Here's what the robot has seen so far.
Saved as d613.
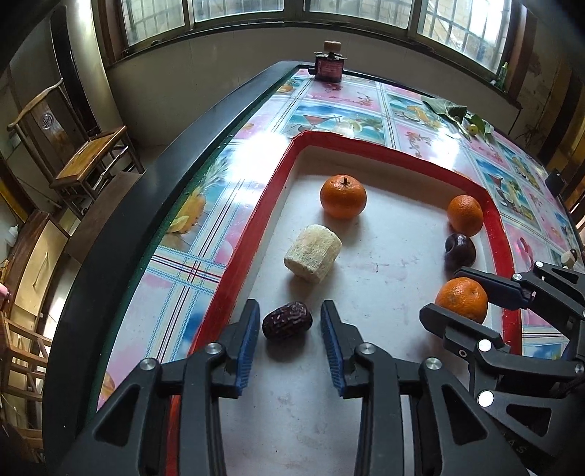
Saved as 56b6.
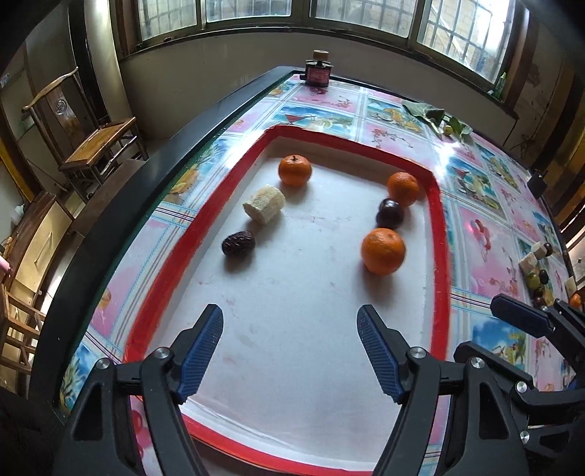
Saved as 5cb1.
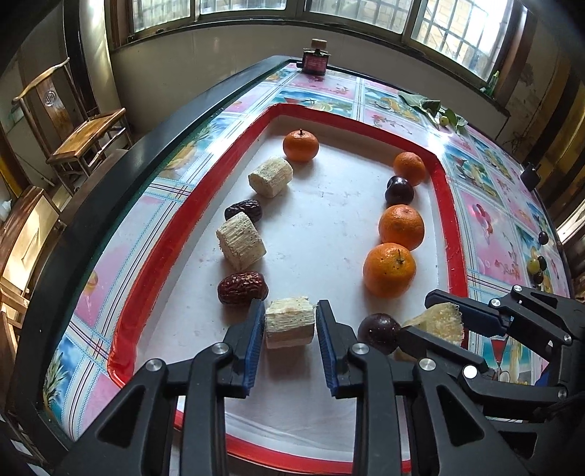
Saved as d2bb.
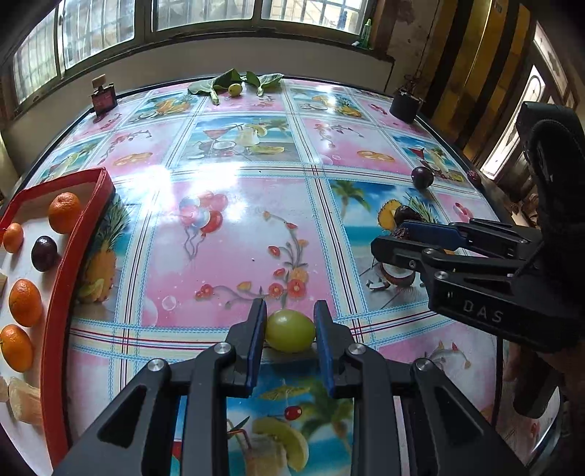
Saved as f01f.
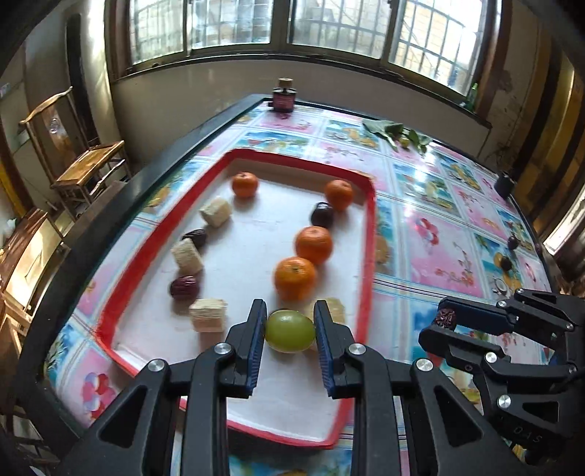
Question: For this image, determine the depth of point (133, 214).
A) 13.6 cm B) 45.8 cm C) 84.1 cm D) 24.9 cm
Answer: D

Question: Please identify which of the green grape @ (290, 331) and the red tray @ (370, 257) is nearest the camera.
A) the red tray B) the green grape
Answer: B

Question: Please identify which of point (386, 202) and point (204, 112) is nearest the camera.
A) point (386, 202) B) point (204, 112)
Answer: A

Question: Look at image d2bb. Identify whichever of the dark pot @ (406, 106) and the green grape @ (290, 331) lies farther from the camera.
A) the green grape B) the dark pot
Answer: B

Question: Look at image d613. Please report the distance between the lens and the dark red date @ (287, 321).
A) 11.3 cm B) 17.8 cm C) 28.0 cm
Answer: A

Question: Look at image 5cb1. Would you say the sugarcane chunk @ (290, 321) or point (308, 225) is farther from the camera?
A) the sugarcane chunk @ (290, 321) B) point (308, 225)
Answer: B

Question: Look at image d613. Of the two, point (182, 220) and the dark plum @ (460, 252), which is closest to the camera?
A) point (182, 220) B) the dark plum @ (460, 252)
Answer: B

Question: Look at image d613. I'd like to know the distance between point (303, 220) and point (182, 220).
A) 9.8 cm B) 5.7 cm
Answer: A

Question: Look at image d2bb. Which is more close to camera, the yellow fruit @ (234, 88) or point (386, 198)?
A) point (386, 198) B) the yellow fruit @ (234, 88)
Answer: A

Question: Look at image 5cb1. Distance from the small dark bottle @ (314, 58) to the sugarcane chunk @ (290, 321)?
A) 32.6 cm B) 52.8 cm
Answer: B

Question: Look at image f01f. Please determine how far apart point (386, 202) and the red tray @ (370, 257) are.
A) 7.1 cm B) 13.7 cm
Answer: B

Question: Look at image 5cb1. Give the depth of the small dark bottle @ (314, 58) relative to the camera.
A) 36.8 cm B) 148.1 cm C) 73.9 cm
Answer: A

